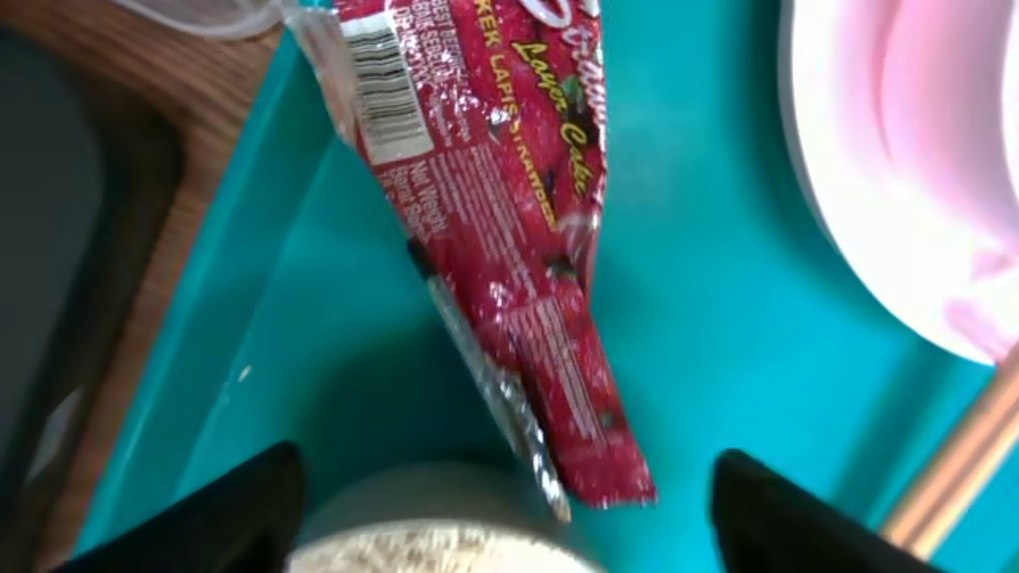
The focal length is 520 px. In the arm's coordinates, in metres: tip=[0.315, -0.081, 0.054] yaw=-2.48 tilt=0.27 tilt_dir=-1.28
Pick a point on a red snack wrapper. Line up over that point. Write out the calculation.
Red snack wrapper: pixel (510, 239)
Spot straight below the gripper: (498, 414)
Gap right in the image ≈ 0.002 m
Gap up in the image ≈ 0.040 m
Image right, in the arm's axes = (cos(yaw), sin(yaw)) = (cos(-2.48), sin(-2.48)) = (-0.789, -0.614)
Image up, in the arm's axes = (-sin(yaw), cos(yaw)) = (0.614, -0.789)
Move = gap right · image right + gap up · image up = 0.002 · (-0.789, -0.614) + 0.040 · (0.614, -0.789) = (0.023, -0.033) m
Goal = tip + move = (0.315, -0.081) + (0.023, -0.033) = (0.338, -0.114) m
Length of the move = √(0.023² + (-0.033)²) = 0.040 m
Lined up already (within 0.02 m)? 0.040 ≥ 0.02, so no
